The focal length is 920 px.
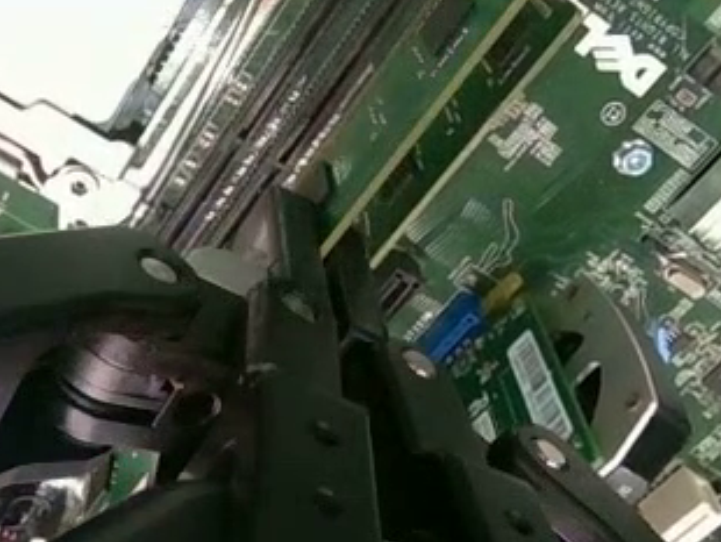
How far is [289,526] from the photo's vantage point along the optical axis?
0.253ft

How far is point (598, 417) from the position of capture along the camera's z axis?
169mm

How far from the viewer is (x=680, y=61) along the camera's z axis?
0.200m

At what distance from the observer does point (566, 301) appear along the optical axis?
19.6cm

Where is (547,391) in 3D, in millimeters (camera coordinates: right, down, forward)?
(35, 23, 179)

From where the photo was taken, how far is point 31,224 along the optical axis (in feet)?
0.686

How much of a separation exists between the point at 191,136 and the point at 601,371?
96 millimetres

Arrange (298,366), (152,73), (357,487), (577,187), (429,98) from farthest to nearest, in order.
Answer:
(577,187) → (152,73) → (429,98) → (298,366) → (357,487)

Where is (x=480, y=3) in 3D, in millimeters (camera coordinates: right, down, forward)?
(19, -43, 154)

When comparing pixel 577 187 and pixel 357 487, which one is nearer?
pixel 357 487

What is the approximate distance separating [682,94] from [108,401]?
5.75 inches

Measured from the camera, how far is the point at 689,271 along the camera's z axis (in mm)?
223

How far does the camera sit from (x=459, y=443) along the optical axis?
0.115 meters

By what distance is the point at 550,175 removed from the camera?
0.690ft

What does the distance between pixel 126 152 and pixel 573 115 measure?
9.6 centimetres

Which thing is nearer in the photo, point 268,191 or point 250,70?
point 268,191

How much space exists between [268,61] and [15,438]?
0.376 feet

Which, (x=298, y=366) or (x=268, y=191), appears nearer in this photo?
(x=298, y=366)

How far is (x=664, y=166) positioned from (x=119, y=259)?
13.9cm

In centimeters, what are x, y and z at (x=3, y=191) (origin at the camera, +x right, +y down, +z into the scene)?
(-8.2, -1.8, 20.4)

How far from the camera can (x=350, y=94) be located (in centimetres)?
19.6

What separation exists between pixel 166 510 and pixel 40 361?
31mm

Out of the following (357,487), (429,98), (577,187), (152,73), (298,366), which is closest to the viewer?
(357,487)
